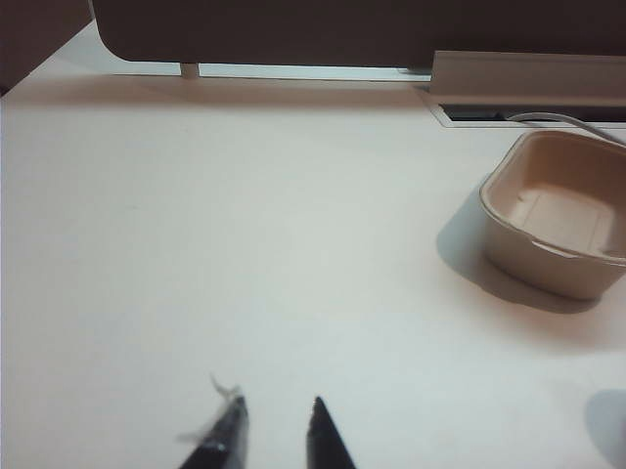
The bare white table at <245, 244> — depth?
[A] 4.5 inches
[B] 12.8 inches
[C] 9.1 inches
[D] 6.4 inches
B
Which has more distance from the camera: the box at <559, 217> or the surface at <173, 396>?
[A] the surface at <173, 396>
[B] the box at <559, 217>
B
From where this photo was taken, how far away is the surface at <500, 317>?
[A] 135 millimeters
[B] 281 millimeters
B
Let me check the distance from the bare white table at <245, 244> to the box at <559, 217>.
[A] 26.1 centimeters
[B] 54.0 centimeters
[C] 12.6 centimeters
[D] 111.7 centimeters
A
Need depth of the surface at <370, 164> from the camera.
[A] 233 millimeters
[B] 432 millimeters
B
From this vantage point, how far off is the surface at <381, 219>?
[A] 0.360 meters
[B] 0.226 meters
A
